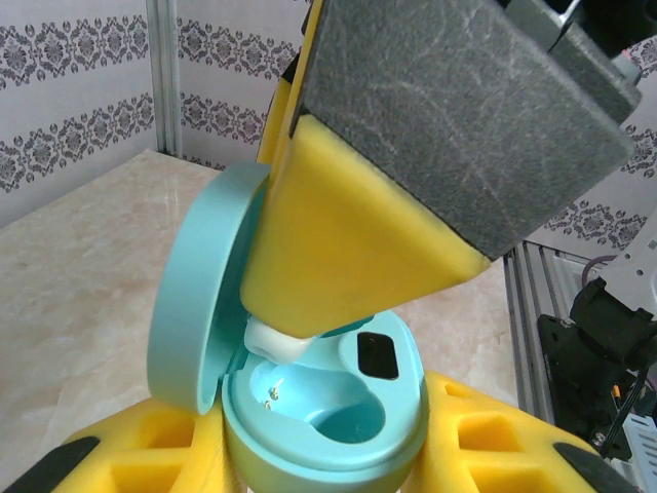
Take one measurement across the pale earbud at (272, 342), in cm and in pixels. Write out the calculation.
True size ≈ 1.2 cm
Endpoints: (244, 333), (302, 352)
Size in the image = √((302 - 244)² + (352 - 333)²) = 61 px
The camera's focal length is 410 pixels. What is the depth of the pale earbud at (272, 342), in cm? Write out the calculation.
Distance from the camera = focal length × true size / size in the image = 410 × 1.2 / 61 = 8.1 cm
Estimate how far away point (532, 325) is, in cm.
56.5
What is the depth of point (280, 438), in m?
0.069
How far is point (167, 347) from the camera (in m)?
0.062
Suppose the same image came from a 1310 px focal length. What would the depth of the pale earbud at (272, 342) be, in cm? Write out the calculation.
Distance from the camera = focal length × true size / size in the image = 1310 × 1.2 / 61 = 25.8 cm
